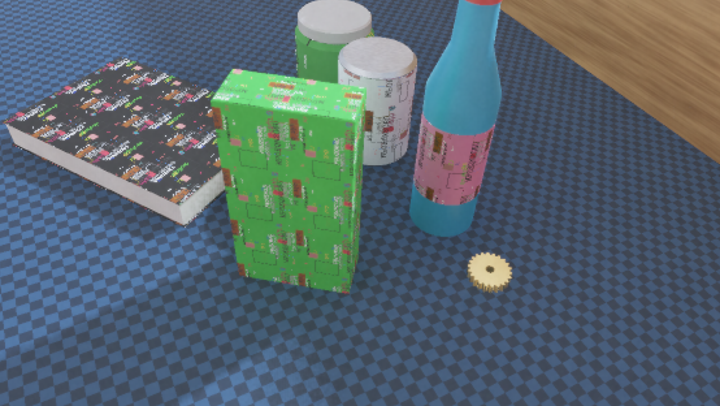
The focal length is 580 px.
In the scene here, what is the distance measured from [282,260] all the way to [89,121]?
0.880ft

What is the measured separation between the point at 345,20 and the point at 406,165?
0.527ft

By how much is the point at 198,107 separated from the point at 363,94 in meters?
0.28

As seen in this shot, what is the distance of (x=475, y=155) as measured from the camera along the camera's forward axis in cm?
45.8

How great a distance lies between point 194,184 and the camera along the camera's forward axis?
0.52 m

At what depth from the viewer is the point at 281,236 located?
1.435ft

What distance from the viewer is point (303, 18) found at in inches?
22.85

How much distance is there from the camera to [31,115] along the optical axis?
1.905ft

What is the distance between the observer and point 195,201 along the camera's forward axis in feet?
1.71

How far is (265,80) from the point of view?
14.98 inches

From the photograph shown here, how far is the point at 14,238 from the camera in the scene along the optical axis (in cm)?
50.3

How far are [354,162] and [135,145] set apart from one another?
275 millimetres

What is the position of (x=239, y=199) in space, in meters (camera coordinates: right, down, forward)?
(-0.086, -0.002, 0.419)

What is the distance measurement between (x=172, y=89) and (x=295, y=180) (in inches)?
11.69

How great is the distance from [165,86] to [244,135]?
295 millimetres

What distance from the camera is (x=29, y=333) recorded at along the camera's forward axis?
437 mm

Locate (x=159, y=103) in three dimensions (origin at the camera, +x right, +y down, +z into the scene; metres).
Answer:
(-0.208, -0.103, 0.603)

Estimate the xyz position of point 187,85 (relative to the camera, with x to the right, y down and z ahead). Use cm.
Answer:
(-18.6, -12.8, 63.0)
